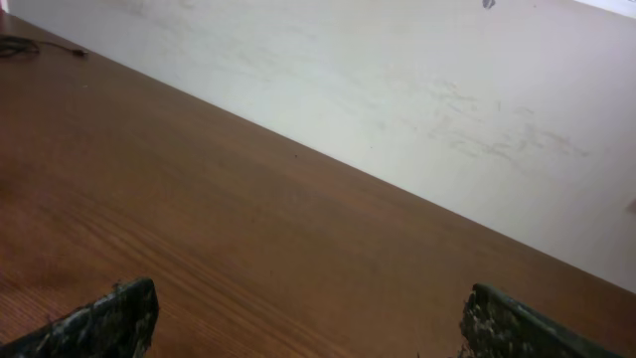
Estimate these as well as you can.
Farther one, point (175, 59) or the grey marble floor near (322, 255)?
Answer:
I can't answer that: there isn't a grey marble floor in the photo.
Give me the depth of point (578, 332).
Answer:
About 16.1 in.
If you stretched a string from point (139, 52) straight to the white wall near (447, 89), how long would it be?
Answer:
About 25.9 in.
